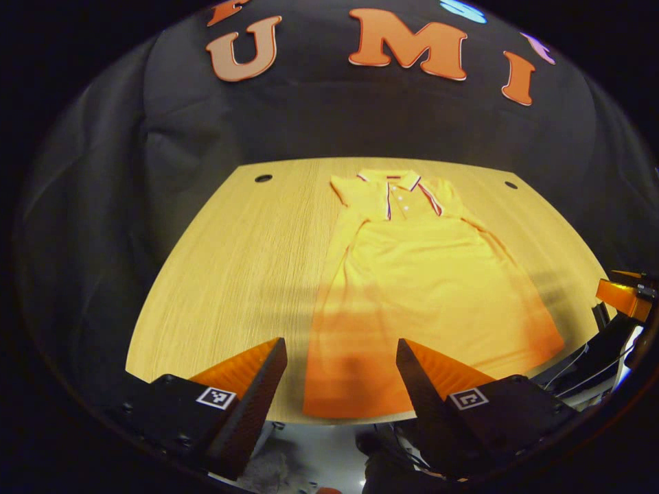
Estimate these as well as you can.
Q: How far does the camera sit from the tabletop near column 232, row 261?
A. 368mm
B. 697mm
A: A
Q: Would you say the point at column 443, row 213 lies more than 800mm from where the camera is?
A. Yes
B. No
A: B
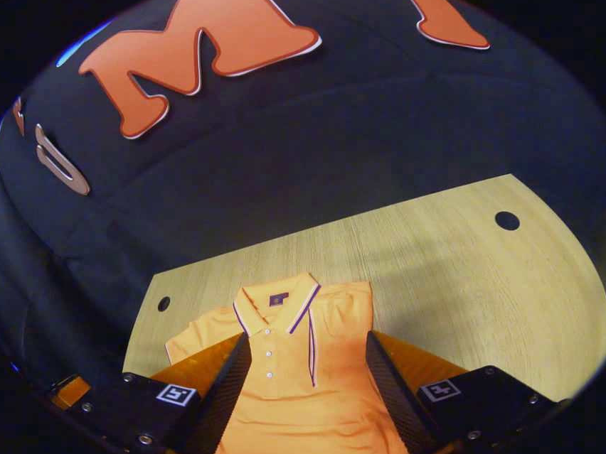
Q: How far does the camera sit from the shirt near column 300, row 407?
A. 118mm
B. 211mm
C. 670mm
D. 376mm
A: B
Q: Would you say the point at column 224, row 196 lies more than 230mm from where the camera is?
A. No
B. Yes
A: B
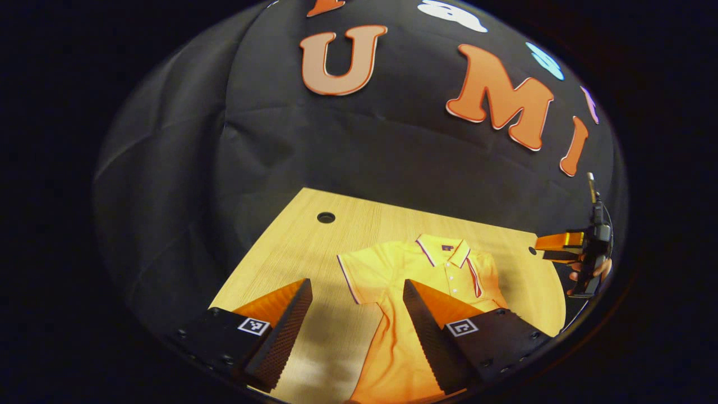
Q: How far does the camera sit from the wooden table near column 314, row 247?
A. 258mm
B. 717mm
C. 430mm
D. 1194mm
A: C
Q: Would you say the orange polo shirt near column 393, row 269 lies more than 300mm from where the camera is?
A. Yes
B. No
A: A
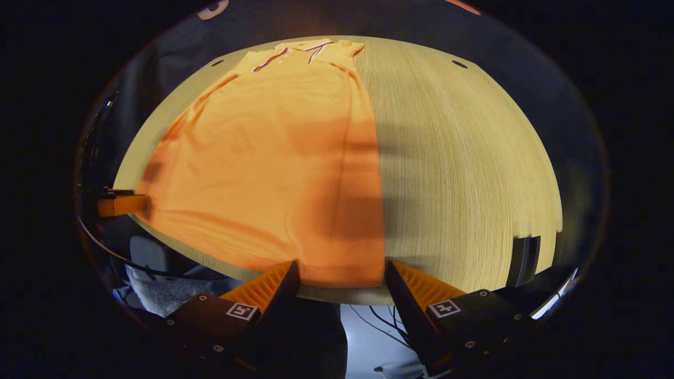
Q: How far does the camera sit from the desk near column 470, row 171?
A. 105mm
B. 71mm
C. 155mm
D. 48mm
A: C
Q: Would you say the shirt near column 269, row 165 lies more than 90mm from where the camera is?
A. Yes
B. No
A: A
